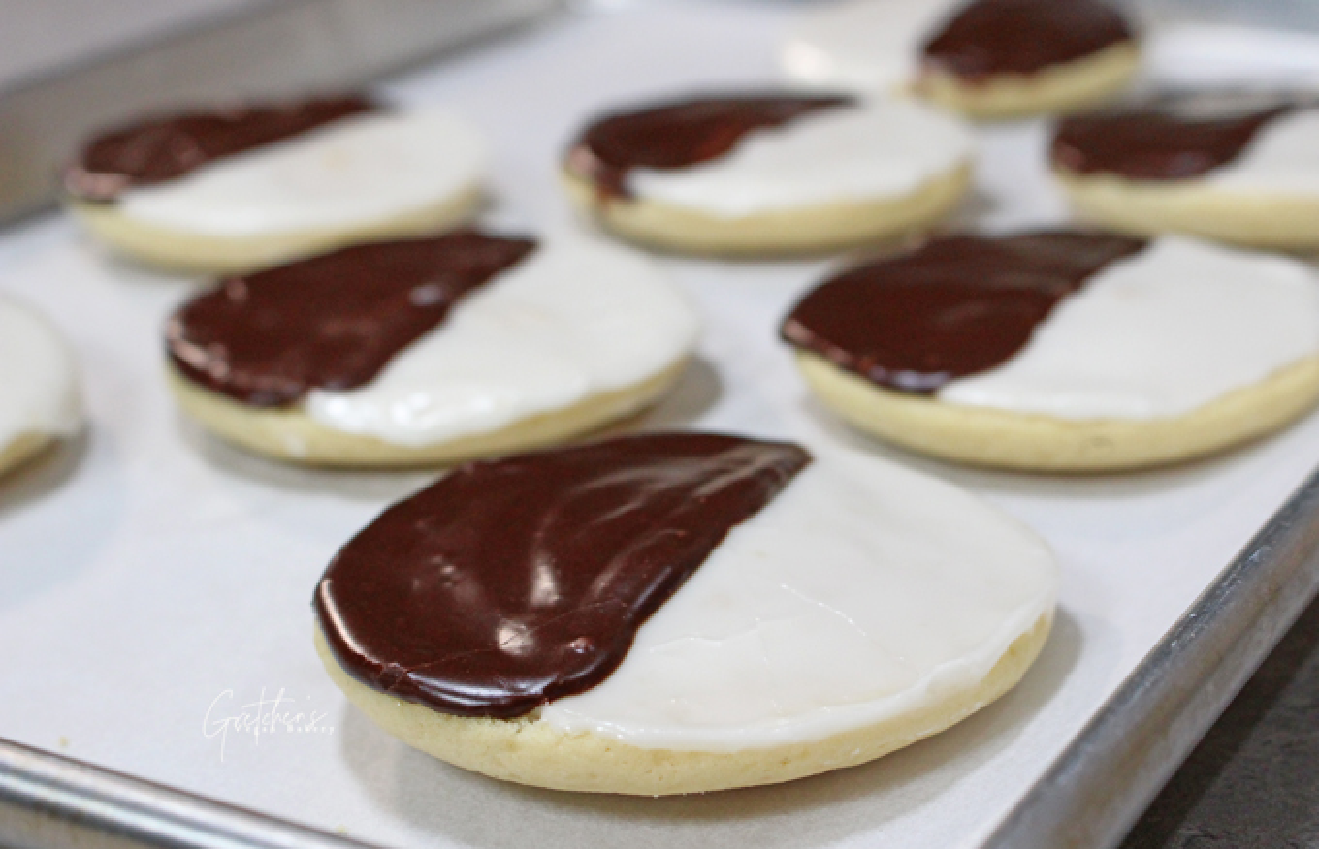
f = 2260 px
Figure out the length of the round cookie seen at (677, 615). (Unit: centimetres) ~9.9 cm.
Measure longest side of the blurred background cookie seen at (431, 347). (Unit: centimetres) ~9.0 cm.
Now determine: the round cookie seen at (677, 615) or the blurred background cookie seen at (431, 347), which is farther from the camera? The blurred background cookie.
